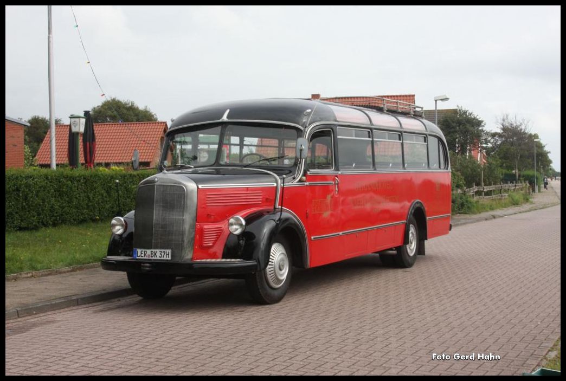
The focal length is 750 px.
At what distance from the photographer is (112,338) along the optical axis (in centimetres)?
759

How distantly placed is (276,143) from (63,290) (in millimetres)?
3646

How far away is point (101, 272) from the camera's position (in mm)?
12508

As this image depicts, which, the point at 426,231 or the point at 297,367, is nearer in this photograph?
the point at 297,367

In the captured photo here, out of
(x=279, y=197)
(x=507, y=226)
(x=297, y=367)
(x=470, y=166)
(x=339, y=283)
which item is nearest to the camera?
(x=297, y=367)

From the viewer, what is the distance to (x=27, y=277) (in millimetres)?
11750

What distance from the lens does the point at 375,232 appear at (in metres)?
12.8

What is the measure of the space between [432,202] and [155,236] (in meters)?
7.69

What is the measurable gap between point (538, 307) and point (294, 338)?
11.9 ft

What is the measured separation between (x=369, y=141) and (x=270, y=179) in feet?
11.1

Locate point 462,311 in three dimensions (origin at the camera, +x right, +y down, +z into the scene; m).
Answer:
(2.20, 1.48, 9.16)

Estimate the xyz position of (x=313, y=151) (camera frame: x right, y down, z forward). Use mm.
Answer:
(446, -568, 10883)

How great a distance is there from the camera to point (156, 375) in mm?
5949

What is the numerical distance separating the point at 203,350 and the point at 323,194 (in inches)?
179

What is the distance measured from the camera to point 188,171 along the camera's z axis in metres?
10.2

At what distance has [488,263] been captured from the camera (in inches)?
571

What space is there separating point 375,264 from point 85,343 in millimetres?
8239

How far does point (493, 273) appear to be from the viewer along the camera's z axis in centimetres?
1287

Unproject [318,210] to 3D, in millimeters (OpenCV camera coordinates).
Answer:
(516, 284, 10867)

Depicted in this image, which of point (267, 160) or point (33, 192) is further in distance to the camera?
point (33, 192)

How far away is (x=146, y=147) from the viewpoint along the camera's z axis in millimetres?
50125

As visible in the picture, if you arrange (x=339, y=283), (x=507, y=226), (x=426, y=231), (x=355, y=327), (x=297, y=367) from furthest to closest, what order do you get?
(x=507, y=226)
(x=426, y=231)
(x=339, y=283)
(x=355, y=327)
(x=297, y=367)

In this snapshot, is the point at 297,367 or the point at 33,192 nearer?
the point at 297,367
